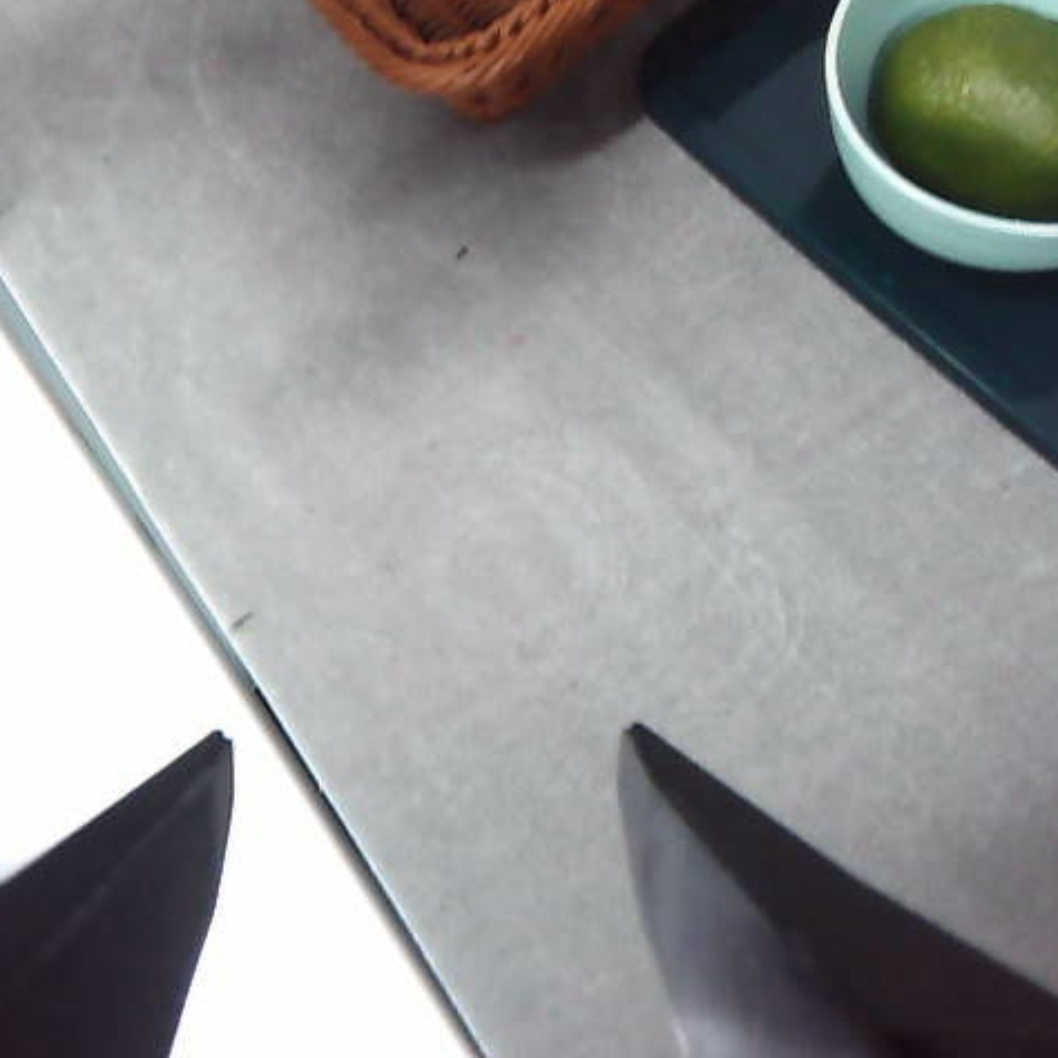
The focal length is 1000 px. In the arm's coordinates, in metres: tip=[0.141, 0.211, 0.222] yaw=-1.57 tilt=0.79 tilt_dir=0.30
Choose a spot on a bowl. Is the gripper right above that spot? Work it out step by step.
Bowl: pixel (940, 222)
Spot straight below the gripper: (607, 856)
Gap right in the picture ≈ 0.109 m
Gap up in the picture ≈ 0.170 m
Picture right, in the arm's axes = (cos(yaw), sin(yaw)) = (cos(-1.57), sin(-1.57)) = (0.001, -1.000)
Picture up, in the arm's axes = (-sin(yaw), cos(yaw)) = (1.000, 0.001)
Move = gap right × picture right + gap up × picture up = 0.109 × (0.001, -1.000) + 0.170 × (1.000, 0.001) = (0.170, -0.109) m
Goal = tip + move = (0.141, 0.211) + (0.170, -0.109) = (0.311, 0.102) m
Length of the move = √(0.170² + (-0.109)²) = 0.202 m
Lined up (within 0.02 m)? 0.202 ≥ 0.02, so no
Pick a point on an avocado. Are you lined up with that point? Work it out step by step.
Avocado: pixel (1001, 110)
Spot straight below the gripper: (607, 856)
Gap right in the picture ≈ 0.129 m
Gap up in the picture ≈ 0.201 m
Picture right, in the arm's axes = (cos(yaw), sin(yaw)) = (cos(-1.57), sin(-1.57)) = (0.001, -1.000)
Picture up, in the arm's axes = (-sin(yaw), cos(yaw)) = (1.000, 0.001)
Move = gap right × picture right + gap up × picture up = 0.129 × (0.001, -1.000) + 0.201 × (1.000, 0.001) = (0.201, -0.129) m
Goal = tip + move = (0.141, 0.211) + (0.201, -0.129) = (0.342, 0.082) m
Length of the move = √(0.201² + (-0.129)²) = 0.239 m
Lined up (within 0.02 m)? 0.239 ≥ 0.02, so no
